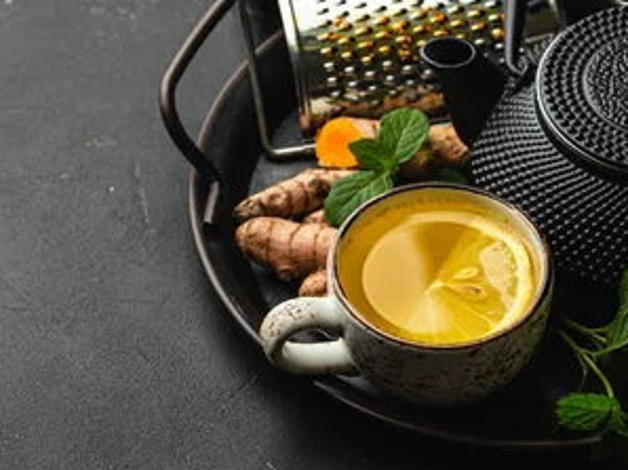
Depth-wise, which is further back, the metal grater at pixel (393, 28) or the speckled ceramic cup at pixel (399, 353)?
the metal grater
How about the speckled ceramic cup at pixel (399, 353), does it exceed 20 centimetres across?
nope
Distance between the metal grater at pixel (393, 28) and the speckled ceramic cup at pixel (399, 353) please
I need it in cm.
about 20 centimetres
